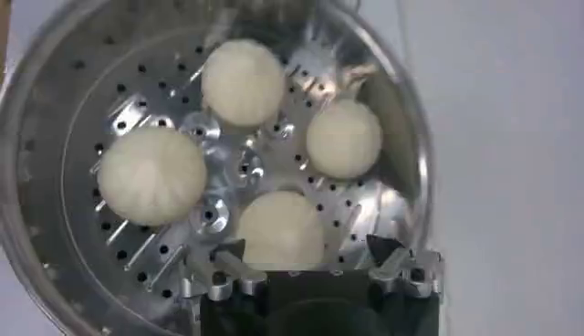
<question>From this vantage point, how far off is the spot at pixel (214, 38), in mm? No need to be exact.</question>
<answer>~286 mm</answer>
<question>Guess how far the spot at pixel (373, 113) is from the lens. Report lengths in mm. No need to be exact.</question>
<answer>~300 mm</answer>
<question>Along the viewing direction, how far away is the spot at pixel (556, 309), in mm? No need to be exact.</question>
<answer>~420 mm</answer>
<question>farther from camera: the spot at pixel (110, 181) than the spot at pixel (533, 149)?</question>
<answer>no</answer>
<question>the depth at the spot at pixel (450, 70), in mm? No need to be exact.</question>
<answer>~493 mm</answer>
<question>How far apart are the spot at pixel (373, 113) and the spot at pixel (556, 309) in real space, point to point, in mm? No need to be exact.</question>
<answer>~406 mm</answer>
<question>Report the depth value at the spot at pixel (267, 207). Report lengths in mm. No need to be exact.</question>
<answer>~240 mm</answer>
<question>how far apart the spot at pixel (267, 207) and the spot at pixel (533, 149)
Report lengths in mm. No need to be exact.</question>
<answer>~509 mm</answer>
